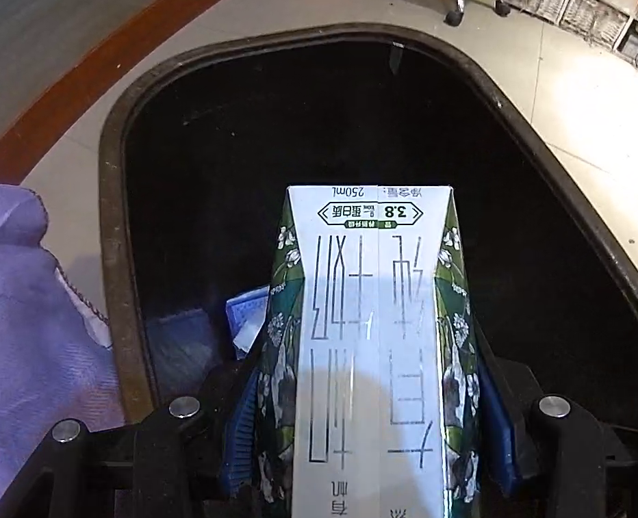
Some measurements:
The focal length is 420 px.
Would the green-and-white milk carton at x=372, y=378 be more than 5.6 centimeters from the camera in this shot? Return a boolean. True
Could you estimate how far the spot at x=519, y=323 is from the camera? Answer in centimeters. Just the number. 24.6
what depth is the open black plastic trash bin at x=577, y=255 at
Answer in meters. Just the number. 0.183
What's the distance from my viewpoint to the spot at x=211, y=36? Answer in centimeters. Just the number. 118.6
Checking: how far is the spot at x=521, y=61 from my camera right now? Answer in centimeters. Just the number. 120.1
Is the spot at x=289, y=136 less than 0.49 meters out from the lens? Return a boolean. True
